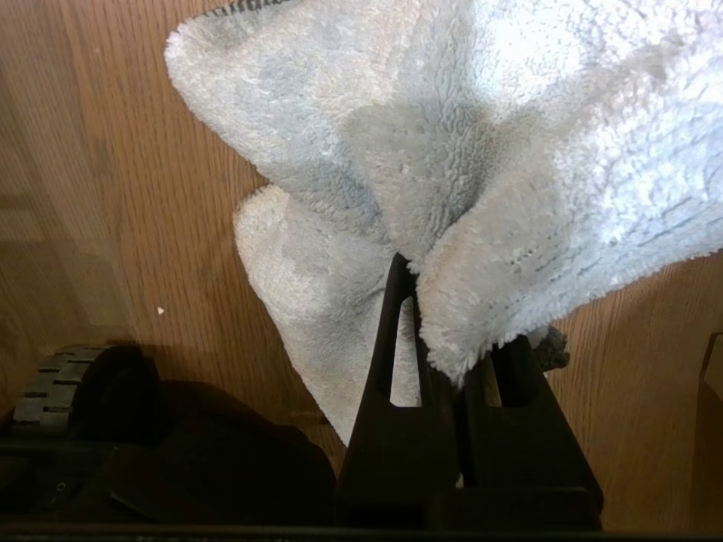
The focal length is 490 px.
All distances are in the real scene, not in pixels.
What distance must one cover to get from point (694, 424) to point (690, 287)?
0.14 m

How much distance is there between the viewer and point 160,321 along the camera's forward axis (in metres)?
0.52

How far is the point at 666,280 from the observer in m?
0.36

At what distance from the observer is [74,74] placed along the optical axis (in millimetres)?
428

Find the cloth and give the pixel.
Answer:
(520, 159)

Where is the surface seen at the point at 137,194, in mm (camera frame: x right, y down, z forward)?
(-205, -71, 464)

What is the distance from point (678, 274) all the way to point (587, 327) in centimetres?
7.9

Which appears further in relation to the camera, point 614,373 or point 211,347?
point 211,347

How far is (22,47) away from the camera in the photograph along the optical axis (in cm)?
42.6

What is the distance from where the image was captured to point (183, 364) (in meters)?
0.54

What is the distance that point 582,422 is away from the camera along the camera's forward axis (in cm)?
42.1

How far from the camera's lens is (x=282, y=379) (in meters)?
0.53

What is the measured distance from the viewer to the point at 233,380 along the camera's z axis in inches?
21.16

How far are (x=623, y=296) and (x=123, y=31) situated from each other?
0.46m

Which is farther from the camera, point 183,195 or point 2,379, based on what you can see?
point 2,379

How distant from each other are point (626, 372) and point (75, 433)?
1.537ft

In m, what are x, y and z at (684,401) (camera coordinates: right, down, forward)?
(0.277, 0.112, 0.387)

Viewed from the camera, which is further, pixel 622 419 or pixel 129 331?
pixel 129 331
